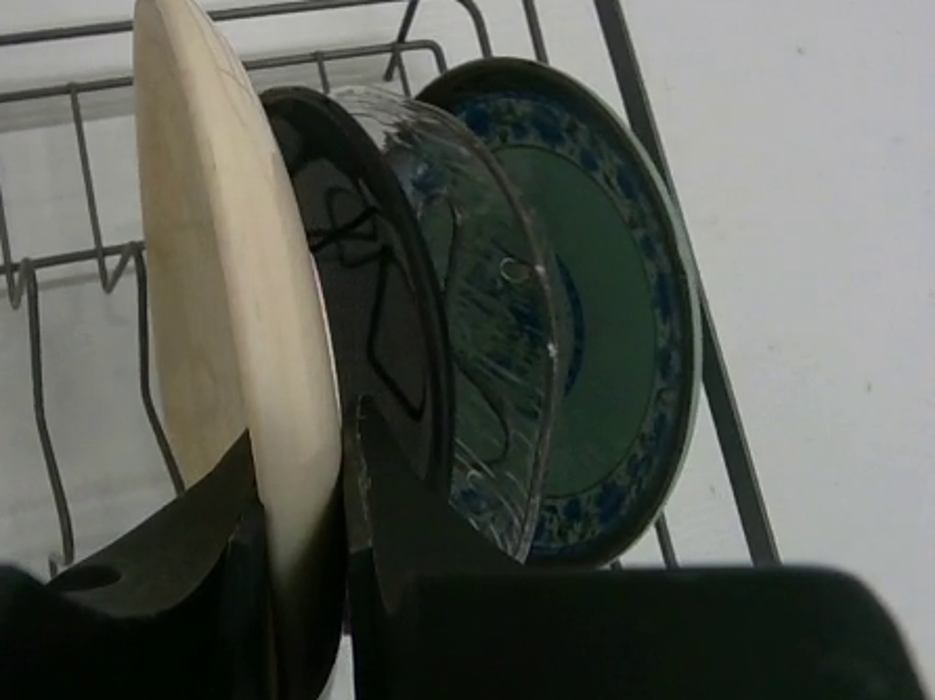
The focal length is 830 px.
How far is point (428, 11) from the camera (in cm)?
34.6
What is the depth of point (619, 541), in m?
0.207
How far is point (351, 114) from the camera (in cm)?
21.3
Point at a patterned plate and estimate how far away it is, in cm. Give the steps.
Position in the image: (592, 187)
Edge pixels: (527, 60), (641, 531)
Size in the image = √((641 - 527)² + (531 - 60)²) = 485 px
Physical size ≈ 12.3 cm
Distance from the camera = focal length × physical size / size in the image = 830 × 12.3 / 485 = 21.0 cm
